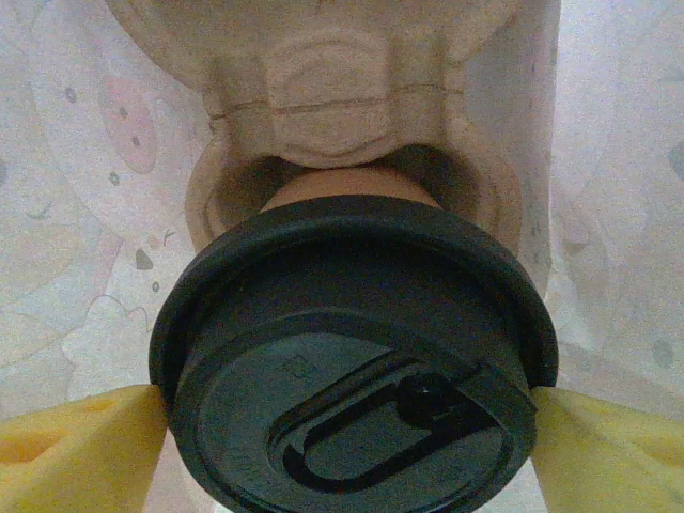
Input: Find the gripper displacement, left-right and up-down in the camera view, that aligns it with the black-lidded cup at pixel column 353, row 364.
Output: 0.1 cm to the right, then 2.0 cm up
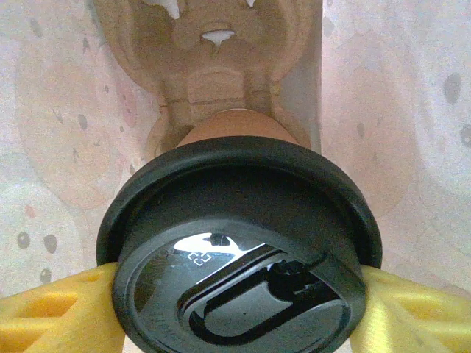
Input: Find the gripper displacement, left-right and up-down in the camera view, that aligns it with the pulp carrier at pixel column 213, row 66.
Output: 1.3 cm to the left, then 5.5 cm up
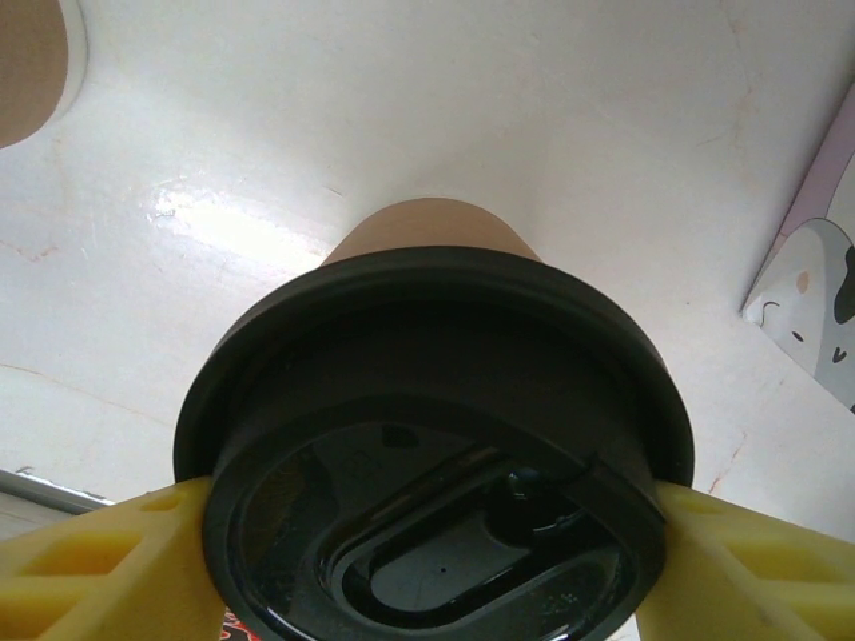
Input: Find the gripper displacement, left-right and up-down in the camera view, that aligns it with the black lid at pixel column 434, row 466.
Output: 0.0 cm to the right, then 2.3 cm up
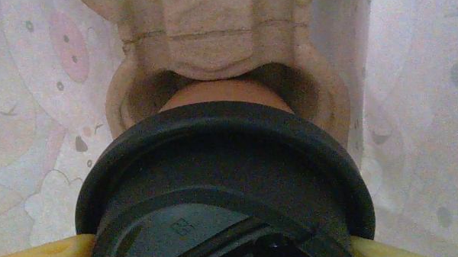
Input: Find the gripper displacement, left-right and up-down in the camera view, that aligns it with the black lid at pixel column 224, row 211.
Output: 0.1 cm to the right, then 2.7 cm up
